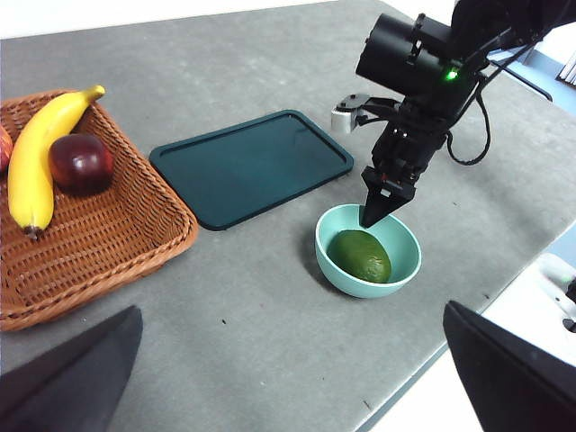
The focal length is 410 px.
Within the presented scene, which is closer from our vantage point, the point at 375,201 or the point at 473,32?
the point at 473,32

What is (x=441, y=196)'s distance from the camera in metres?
0.622

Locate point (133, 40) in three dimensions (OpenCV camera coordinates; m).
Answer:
(-0.296, -0.325, 0.756)

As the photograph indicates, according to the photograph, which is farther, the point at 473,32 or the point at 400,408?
the point at 400,408

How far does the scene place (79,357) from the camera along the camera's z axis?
3.62 inches

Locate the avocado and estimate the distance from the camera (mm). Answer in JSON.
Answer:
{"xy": [359, 255], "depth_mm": 442}

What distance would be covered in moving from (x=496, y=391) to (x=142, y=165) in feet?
1.409

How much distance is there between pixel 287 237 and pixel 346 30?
67.6 centimetres

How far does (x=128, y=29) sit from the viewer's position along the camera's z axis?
778 millimetres

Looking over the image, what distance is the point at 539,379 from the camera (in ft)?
0.263

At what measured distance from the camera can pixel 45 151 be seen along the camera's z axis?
1.497 ft

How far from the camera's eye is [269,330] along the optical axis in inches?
16.48

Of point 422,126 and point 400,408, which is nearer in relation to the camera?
point 400,408

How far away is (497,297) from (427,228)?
0.402 ft

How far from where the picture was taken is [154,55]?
0.736 metres

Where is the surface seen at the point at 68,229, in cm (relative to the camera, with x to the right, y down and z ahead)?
(-24.3, 1.4, 44.2)

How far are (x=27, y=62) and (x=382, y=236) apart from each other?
0.612 m

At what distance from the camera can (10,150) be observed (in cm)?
45.3
